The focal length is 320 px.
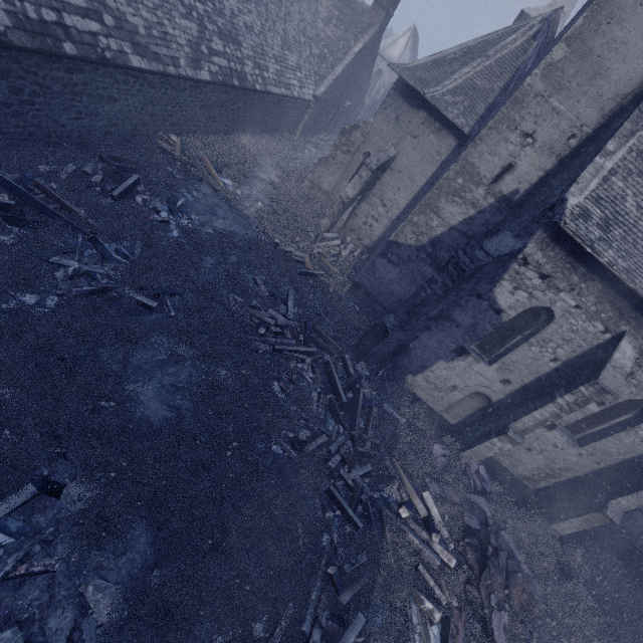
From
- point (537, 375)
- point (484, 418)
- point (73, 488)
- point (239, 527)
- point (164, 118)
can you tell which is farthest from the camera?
point (164, 118)

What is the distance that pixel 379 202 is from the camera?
15.8 metres

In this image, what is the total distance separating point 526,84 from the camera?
9047mm

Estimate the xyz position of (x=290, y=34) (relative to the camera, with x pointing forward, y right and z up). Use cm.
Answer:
(1983, -189, 1769)

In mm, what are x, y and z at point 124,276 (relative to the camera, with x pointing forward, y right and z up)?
(8156, -5008, 1134)

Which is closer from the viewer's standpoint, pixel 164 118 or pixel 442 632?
pixel 442 632

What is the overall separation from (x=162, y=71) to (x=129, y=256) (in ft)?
23.8

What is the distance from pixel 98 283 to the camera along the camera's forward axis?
25.7 feet

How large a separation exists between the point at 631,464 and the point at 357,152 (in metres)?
17.3

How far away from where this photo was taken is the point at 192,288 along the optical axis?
9.17 metres

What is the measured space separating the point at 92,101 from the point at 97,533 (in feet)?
39.2

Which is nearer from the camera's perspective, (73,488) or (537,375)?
(73,488)

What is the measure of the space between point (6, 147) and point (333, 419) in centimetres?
1191

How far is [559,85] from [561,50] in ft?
2.59

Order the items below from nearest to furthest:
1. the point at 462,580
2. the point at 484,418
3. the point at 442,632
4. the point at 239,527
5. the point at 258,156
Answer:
1. the point at 239,527
2. the point at 442,632
3. the point at 462,580
4. the point at 484,418
5. the point at 258,156

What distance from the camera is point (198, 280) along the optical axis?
32.6ft

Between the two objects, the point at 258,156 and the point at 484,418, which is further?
the point at 258,156

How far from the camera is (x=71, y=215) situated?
8539 mm

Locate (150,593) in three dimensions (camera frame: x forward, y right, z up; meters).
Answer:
(4.89, -2.61, -4.14)

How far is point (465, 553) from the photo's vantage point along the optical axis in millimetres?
8562

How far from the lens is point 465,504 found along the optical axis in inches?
386

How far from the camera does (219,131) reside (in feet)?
54.2

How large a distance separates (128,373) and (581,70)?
1374 cm
